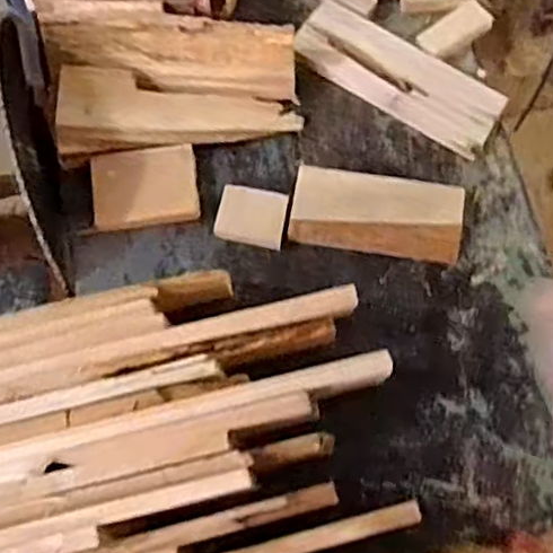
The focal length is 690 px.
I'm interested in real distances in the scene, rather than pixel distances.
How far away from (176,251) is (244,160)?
104 millimetres

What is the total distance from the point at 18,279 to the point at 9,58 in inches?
7.02

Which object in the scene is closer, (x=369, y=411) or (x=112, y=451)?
(x=112, y=451)

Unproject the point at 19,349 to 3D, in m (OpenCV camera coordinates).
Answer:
(-0.187, 0.054, 0.518)

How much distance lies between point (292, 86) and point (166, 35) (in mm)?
118

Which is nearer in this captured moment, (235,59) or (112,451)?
(112,451)

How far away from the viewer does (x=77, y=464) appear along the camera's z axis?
48.5 cm

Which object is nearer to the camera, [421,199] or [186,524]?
[186,524]

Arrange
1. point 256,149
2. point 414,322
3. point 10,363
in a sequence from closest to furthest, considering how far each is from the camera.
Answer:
point 10,363 → point 414,322 → point 256,149

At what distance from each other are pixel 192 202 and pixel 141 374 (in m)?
0.176

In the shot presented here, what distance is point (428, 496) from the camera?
20.60 inches

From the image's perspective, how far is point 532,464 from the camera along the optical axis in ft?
1.733

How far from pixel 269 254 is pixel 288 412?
16.4 centimetres

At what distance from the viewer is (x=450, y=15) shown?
26.27 inches

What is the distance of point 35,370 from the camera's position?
51.1cm

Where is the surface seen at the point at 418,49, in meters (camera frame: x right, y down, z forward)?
(0.135, -0.214, 0.658)

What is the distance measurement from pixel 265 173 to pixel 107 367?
0.231 meters

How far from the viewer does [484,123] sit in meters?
0.626

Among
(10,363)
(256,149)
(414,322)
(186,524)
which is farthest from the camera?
(256,149)

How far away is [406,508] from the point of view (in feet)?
1.518

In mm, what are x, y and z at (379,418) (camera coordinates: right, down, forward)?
(84, 116, 549)

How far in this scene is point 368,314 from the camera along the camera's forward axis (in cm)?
58.6

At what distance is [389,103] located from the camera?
25.45 inches
